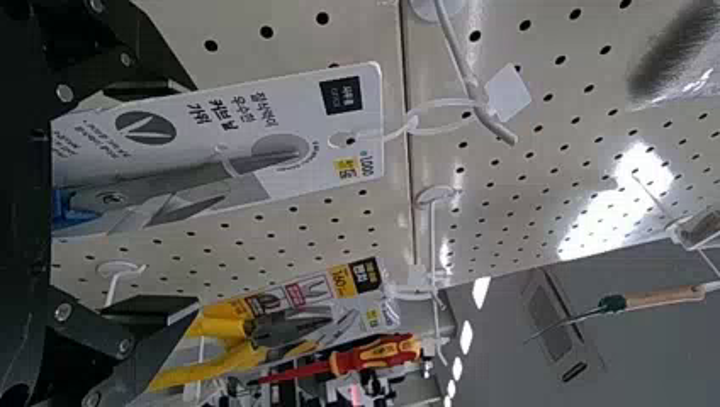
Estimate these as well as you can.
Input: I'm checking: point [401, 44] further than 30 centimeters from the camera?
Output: Nope.
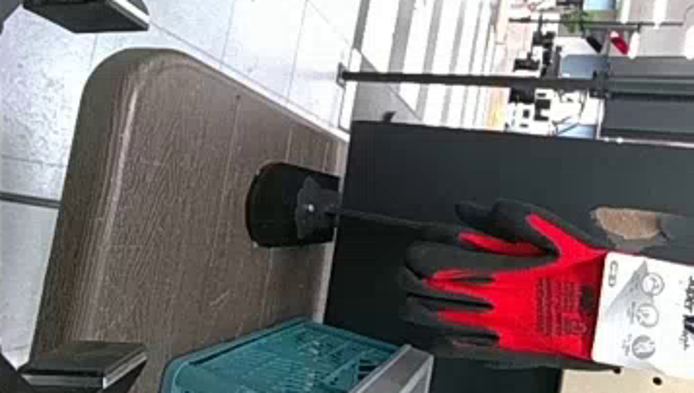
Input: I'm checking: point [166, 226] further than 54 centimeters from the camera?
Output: Nope.
